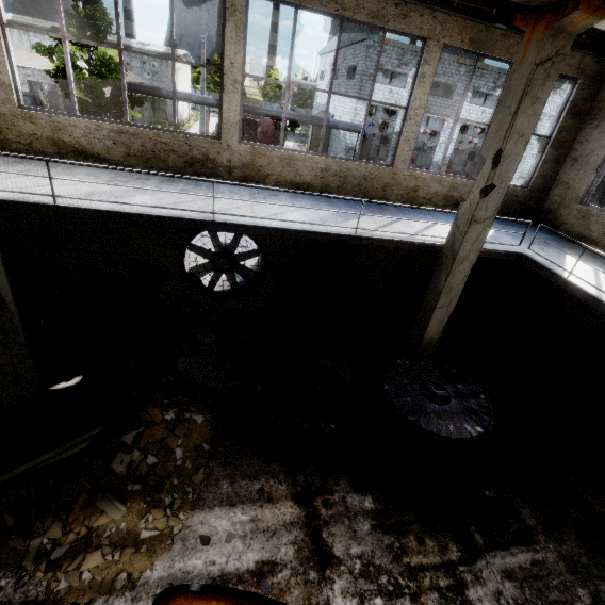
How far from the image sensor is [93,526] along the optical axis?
5.34m

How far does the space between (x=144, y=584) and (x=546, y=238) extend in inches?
423

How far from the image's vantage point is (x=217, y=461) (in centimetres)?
656

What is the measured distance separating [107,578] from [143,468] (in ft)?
4.61

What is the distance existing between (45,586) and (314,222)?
21.9ft

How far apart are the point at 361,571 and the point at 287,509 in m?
1.46

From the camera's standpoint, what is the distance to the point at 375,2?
6391 mm

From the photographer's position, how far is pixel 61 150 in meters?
7.09

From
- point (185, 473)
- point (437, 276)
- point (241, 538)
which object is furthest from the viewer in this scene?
point (437, 276)

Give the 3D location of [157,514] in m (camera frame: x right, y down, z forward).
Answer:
(-2.29, 3.35, 5.65)

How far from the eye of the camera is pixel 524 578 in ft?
18.3

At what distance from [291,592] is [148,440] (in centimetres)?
322

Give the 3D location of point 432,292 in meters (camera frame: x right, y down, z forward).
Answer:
(2.71, -0.22, 6.90)

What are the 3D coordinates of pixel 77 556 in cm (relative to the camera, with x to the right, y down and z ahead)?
(-315, 356, 509)

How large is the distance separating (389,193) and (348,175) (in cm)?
120

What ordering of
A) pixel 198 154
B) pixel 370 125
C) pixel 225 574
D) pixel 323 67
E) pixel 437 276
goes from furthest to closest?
pixel 370 125
pixel 323 67
pixel 198 154
pixel 437 276
pixel 225 574

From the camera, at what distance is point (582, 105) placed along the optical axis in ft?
26.2

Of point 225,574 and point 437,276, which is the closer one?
point 225,574

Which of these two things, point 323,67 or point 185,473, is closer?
point 185,473

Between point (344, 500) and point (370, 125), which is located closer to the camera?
point (344, 500)

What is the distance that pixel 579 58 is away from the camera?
7398 mm

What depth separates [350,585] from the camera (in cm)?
521

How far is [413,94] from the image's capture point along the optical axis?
290 inches
